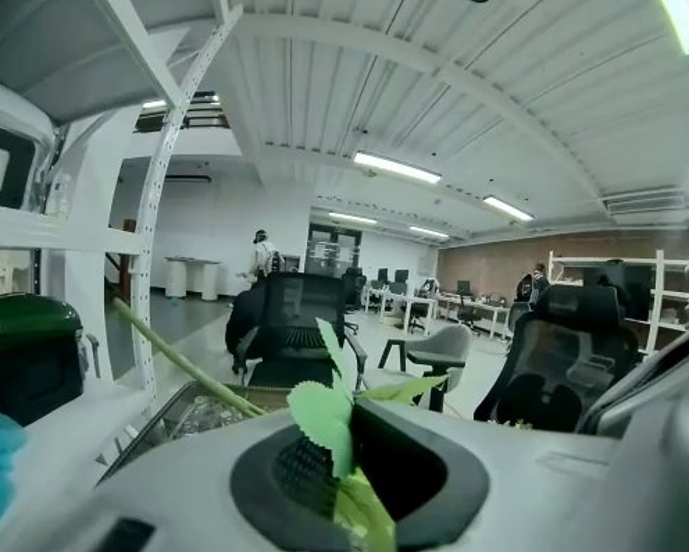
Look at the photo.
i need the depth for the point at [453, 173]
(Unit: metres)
3.02 metres
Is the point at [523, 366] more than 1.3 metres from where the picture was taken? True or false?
false
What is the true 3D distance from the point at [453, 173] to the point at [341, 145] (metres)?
1.81 metres
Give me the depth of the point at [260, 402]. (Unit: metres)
0.45 metres
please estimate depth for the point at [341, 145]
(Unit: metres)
2.88 metres
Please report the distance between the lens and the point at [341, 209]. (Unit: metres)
4.66 metres
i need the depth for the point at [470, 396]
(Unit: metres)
1.69 metres
